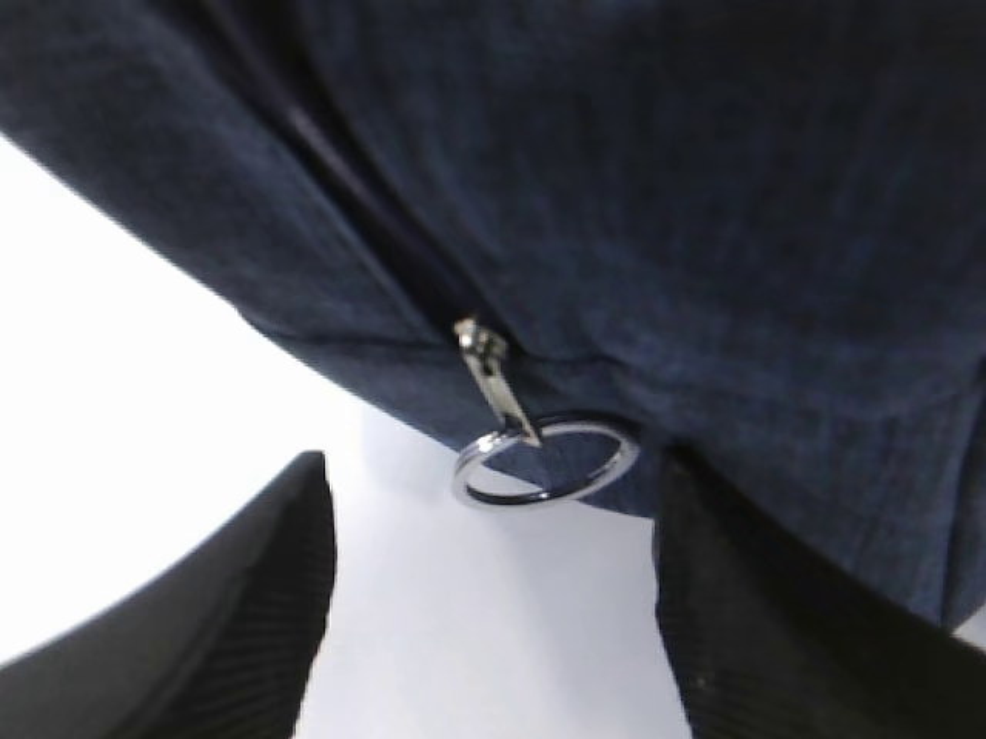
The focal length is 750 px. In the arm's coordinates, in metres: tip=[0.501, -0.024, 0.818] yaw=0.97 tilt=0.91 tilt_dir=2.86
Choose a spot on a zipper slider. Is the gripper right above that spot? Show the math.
Zipper slider: pixel (484, 347)
Spot straight below the gripper: (594, 558)
Error right in the picture ≈ 0.011 m, after correcting for the viewing angle (in raw pixels, the point is left of the landing spot)
Error up in the picture ≈ 0.014 m
Picture right, in the arm's axes = (cos(yaw), sin(yaw)) = (cos(0.97), sin(0.97)) = (0.565, 0.825)
Picture up, in the arm's axes = (-sin(yaw), cos(yaw)) = (-0.825, 0.565)
Move = error right · picture right + error up · picture up = 0.011 · (0.565, 0.825) + 0.014 · (-0.825, 0.565) = (-0.005, 0.017) m
Target = tip + move = (0.501, -0.024) + (-0.005, 0.017) = (0.496, -0.007) m
Length of the move = √((-0.005)² + 0.017²) = 0.018 m
Lined up (within 0.02 m)? 0.018 < 0.02, so yes
